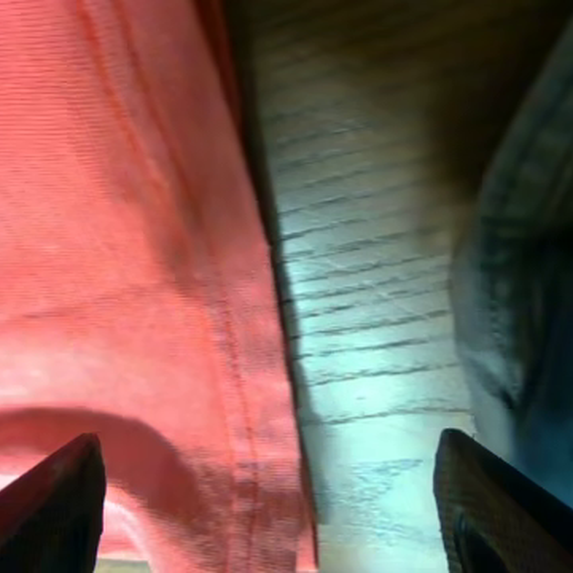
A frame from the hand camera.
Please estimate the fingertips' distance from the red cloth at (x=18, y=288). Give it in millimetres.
80mm
